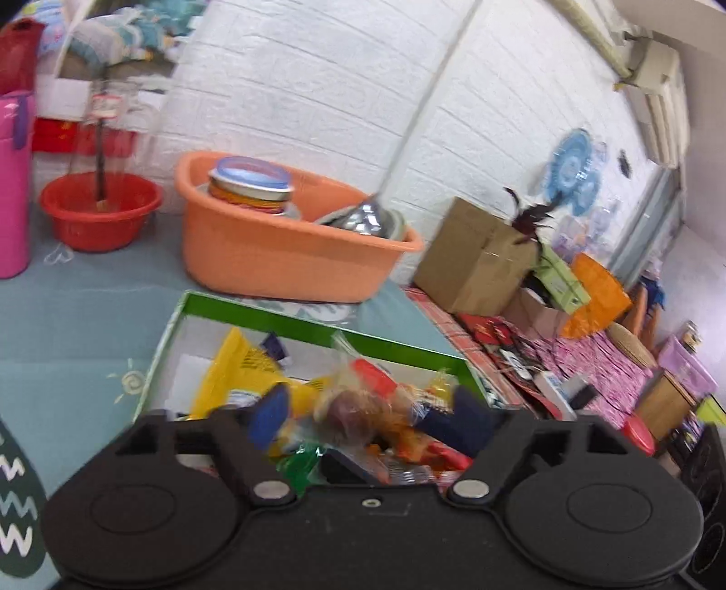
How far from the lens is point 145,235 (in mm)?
388

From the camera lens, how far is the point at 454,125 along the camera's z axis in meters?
0.635

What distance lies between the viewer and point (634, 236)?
1.672m

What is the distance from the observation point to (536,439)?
0.082 metres

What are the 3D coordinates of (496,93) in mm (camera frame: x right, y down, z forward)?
(287, -500, 622)

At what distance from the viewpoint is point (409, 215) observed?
0.745 metres

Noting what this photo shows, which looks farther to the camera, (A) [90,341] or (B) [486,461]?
(A) [90,341]

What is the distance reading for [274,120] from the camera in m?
0.468

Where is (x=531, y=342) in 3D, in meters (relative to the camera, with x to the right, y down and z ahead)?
(0.452, 0.088, 0.882)

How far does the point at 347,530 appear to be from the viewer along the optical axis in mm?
50

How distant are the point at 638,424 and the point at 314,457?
1.816m

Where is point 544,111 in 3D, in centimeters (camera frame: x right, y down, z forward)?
(47.3, -54.6, 72.0)

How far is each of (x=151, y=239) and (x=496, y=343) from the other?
0.735m

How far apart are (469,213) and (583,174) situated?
26.28 inches

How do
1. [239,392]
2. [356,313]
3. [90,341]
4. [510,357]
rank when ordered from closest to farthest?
[239,392] < [90,341] < [356,313] < [510,357]

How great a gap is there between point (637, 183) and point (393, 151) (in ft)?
5.280

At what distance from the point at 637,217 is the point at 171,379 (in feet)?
7.652

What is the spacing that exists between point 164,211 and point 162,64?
241 mm

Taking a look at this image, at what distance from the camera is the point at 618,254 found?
169.8cm

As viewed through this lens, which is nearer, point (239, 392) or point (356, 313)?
point (239, 392)

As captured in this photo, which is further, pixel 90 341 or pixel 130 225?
pixel 130 225

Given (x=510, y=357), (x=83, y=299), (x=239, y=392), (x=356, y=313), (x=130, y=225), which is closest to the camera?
(x=239, y=392)

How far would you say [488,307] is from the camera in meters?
0.864
